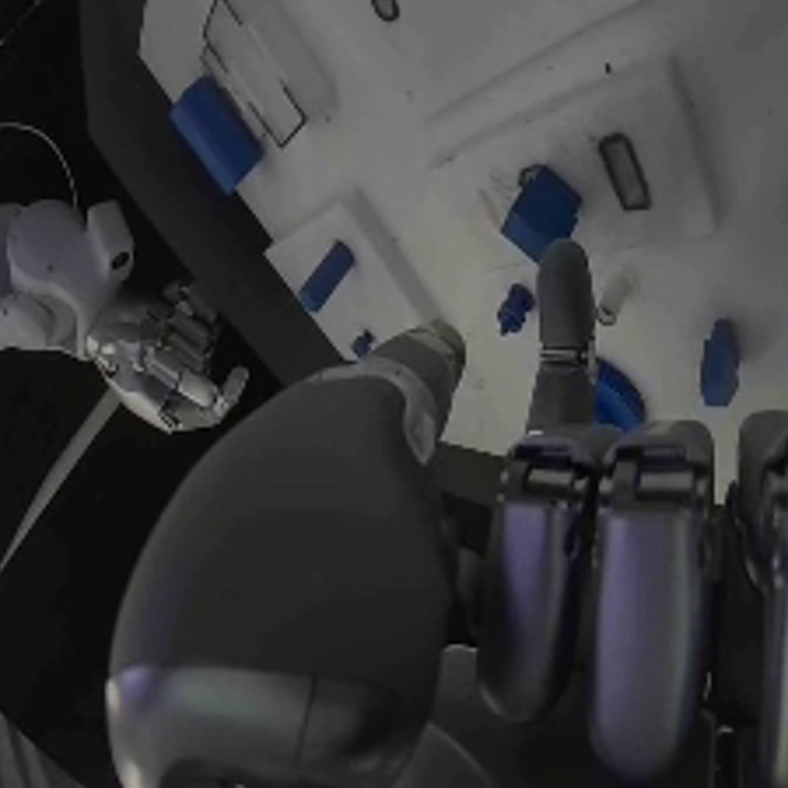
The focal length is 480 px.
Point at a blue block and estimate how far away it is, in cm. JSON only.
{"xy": [204, 117], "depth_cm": 25.0}
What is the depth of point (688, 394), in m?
0.213
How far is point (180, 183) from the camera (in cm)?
41.9
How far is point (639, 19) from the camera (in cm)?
11.9
